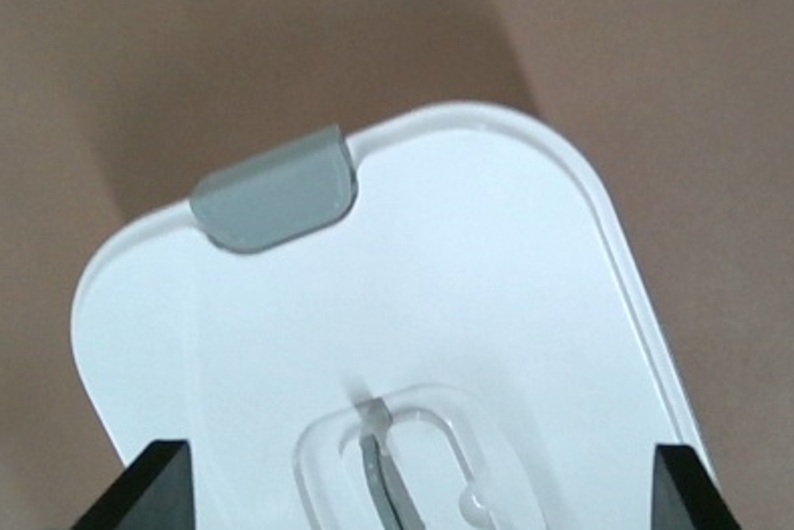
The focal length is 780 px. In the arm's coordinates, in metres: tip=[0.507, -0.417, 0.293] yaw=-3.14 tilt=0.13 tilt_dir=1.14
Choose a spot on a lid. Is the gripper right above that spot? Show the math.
Lid: pixel (426, 283)
Where the gripper would land: (465, 276)
Gap right in the picture ≈ -0.015 m
Gap up in the picture ≈ -0.003 m
Picture right, in the arm's axes = (cos(yaw), sin(yaw)) = (cos(-3.14), sin(-3.14)) = (-1.000, -0.002)
Picture up, in the arm's axes = (-sin(yaw), cos(yaw)) = (0.002, -1.000)
Move = gap right * picture right + gap up * picture up = -0.015 * (-1.000, -0.002) + (-0.003) * (0.002, -1.000) = (0.015, 0.003) m
Target = tip + move = (0.507, -0.417) + (0.015, 0.003) = (0.522, -0.414) m
Distance to move = sqrt(0.015^2 + 0.003^2) = 0.015 m
Lined up (within 0.02 m)? 0.015 < 0.02, so yes
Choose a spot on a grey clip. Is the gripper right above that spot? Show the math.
Grey clip: pixel (279, 190)
Where the gripper would land: (465, 276)
Gap right in the picture ≈ -0.068 m
Gap up in the picture ≈ 0.035 m
Picture right, in the arm's axes = (cos(yaw), sin(yaw)) = (cos(-3.14), sin(-3.14)) = (-1.000, -0.002)
Picture up, in the arm's axes = (-sin(yaw), cos(yaw)) = (0.002, -1.000)
Move = gap right * picture right + gap up * picture up = -0.068 * (-1.000, -0.002) + 0.035 * (0.002, -1.000) = (0.068, -0.035) m
Target = tip + move = (0.507, -0.417) + (0.068, -0.035) = (0.575, -0.452) m
Distance to move = sqrt(0.068^2 + (-0.035)^2) = 0.076 m
Lined up (within 0.02 m)? 0.076 >= 0.02, so no
